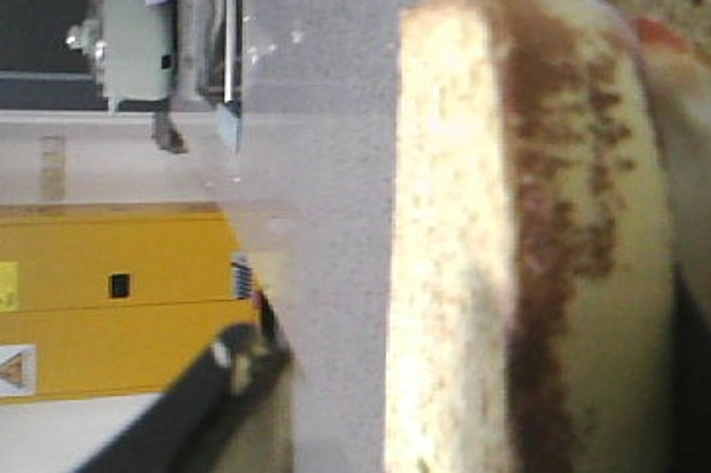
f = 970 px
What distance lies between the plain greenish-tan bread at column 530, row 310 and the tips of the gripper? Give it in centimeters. 2.3 centimeters
